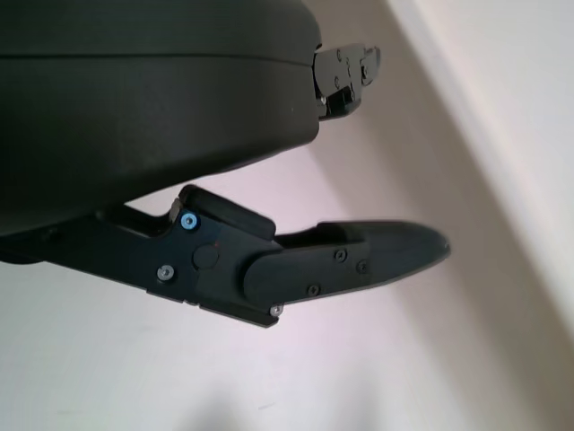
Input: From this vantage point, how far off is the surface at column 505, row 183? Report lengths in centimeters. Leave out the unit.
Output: 34.8
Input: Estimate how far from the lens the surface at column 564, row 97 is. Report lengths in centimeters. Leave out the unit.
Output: 32.3
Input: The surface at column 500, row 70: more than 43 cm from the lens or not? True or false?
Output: false
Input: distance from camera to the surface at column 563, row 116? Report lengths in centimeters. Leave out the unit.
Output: 32.6
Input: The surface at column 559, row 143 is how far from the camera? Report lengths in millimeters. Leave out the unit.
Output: 330
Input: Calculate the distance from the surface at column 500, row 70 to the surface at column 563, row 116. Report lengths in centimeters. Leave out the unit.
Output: 7.2
